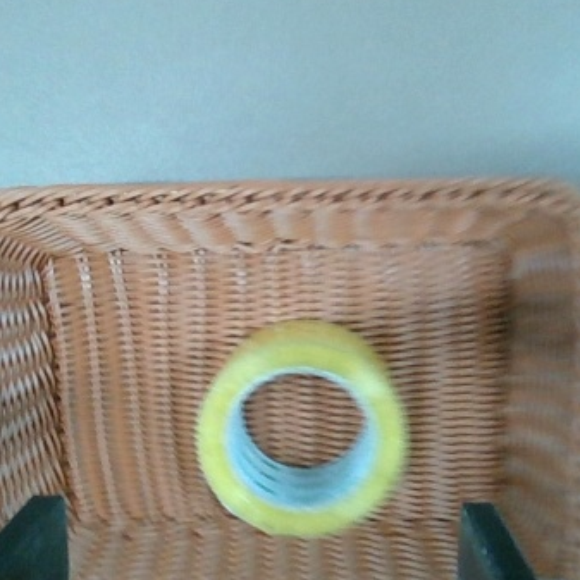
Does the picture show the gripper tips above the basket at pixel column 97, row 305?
No.
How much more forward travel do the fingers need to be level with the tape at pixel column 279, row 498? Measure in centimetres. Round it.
In the pointing direction, the distance still to close between the jaws and the tape at pixel column 279, row 498 is 20 centimetres.
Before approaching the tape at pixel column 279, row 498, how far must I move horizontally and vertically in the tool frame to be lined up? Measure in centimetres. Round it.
In the gripper's own frame, pointing the fingers straight at the tape at pixel column 279, row 498 calls for a shift of 1 centimetre left and 7 centimetres down.
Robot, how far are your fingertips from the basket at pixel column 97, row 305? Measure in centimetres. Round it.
The gap between the jaw tips and the basket at pixel column 97, row 305 is about 27 centimetres.
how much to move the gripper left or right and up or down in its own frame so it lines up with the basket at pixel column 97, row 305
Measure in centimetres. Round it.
The sideways and vertical offset from the gripper's axis to the basket at pixel column 97, row 305 is 12 centimetres left and 3 centimetres up.
